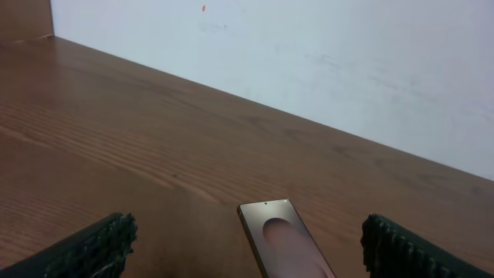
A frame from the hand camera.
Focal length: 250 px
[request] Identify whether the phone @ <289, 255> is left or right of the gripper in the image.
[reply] right
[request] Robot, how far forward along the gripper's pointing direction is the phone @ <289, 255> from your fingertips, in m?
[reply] 0.117
